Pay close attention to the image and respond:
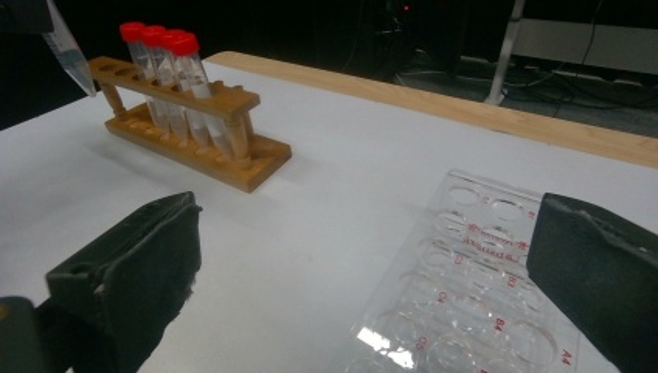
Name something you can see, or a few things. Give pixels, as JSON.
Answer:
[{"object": "clear plastic rack", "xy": [466, 286]}]

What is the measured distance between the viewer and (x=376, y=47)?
165.6 cm

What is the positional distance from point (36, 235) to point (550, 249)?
0.375m

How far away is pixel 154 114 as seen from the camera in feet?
1.161

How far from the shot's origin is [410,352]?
13.4 centimetres

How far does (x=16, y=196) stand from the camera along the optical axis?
0.334m

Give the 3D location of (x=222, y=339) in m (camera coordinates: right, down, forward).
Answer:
(-0.067, 0.097, 0.213)

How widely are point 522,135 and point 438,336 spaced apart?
0.337 meters

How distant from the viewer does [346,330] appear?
0.213 m

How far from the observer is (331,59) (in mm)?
1595

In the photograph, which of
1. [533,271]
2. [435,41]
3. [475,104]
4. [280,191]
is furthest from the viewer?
[435,41]

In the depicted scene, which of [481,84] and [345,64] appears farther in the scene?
[481,84]

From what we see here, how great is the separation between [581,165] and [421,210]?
0.552ft

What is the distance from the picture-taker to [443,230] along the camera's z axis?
7.12 inches

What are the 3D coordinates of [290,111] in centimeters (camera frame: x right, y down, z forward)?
(-4.9, -9.6, 43.6)

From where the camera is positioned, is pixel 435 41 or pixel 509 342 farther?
pixel 435 41

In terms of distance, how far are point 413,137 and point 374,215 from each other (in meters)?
0.126

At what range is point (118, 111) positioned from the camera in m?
0.406
